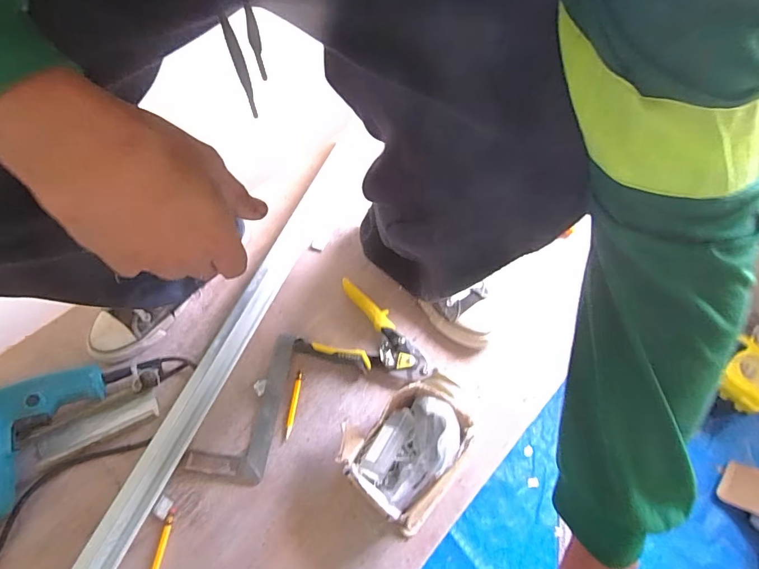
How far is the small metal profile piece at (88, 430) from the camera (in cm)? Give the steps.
Edge pixels: (19, 457), (154, 395)
True size ≈ 19.4 cm
Size in the image = √((154 - 19)² + (457 - 395)²) = 149 px
Focal length ≈ 430 px
Depth = focal length · true size / size in the image = 430 · 19.4 / 149 = 56.0 cm
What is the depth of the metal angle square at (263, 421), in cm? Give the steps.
Edge pixels: (281, 335), (241, 485)
True size ≈ 21.3 cm
Size in the image = √((281 - 241)² + (485 - 335)²) = 155 px
Depth = focal length · true size / size in the image = 430 · 21.3 / 155 = 59.1 cm
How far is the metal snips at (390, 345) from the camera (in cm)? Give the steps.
Edge pixels: (293, 344), (431, 372)
True size ≈ 20.8 cm
Size in the image = √((431 - 293)² + (372 - 344)²) = 141 px
Depth = focal length · true size / size in the image = 430 · 20.8 / 141 = 63.4 cm
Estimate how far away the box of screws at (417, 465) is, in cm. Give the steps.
Edge pixels: (366, 498), (469, 400)
True size ≈ 17.5 cm
Size in the image = √((469 - 366)² + (498 - 400)²) = 142 px
Depth = focal length · true size / size in the image = 430 · 17.5 / 142 = 53.0 cm
